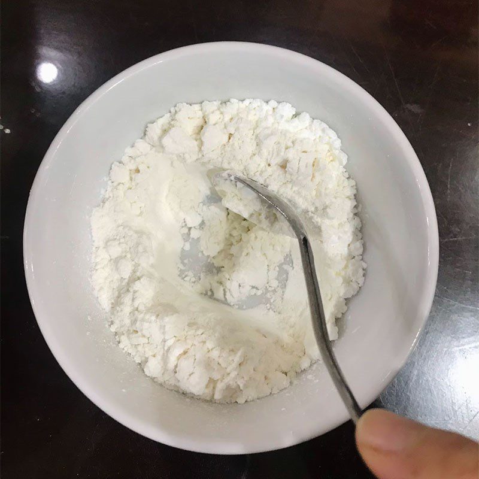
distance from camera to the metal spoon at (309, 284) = 23.7 centimetres
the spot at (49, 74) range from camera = 29.0 centimetres
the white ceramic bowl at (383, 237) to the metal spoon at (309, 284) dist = 3.3 centimetres
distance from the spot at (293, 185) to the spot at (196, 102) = 5.0 centimetres
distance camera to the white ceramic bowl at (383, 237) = 24.2 centimetres
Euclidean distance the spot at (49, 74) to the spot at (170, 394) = 14.9 centimetres
